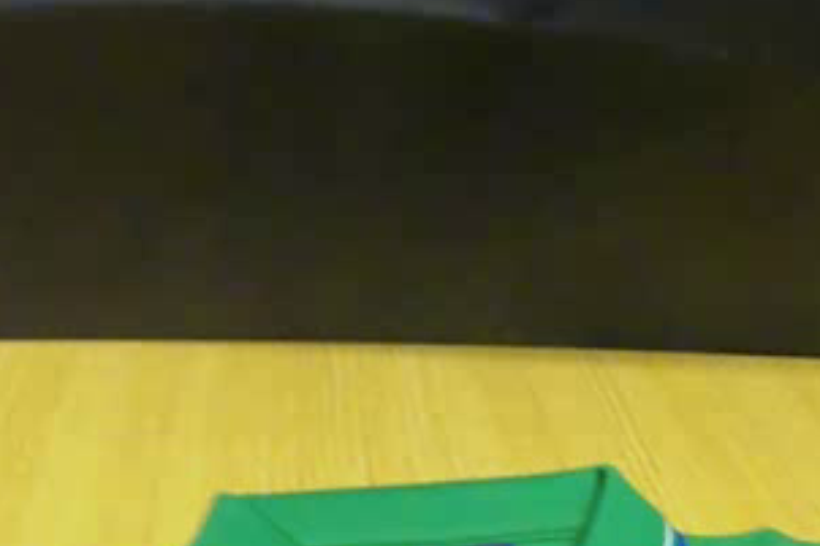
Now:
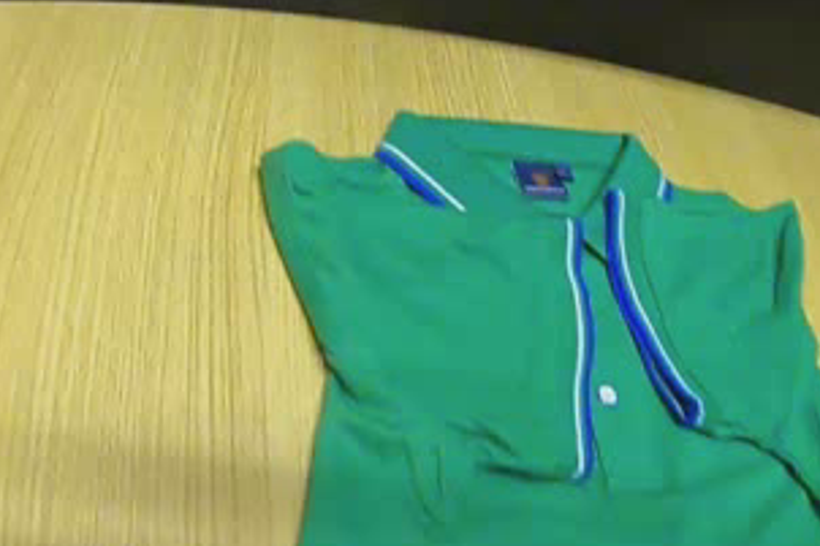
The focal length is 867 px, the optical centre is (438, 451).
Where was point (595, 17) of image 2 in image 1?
[530, 277]
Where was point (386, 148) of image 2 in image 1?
out of view
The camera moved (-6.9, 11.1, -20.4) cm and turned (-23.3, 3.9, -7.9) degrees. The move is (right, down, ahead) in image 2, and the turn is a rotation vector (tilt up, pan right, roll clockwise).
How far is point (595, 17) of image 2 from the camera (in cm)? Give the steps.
Same point in image 1: (530, 277)
Lens distortion: too large to triangulate
Depth by eye ≈ 52.3 cm
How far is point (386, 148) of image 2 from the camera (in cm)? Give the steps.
Same point in image 1: out of view, so can't triangulate
Depth by eye ≈ 47.0 cm
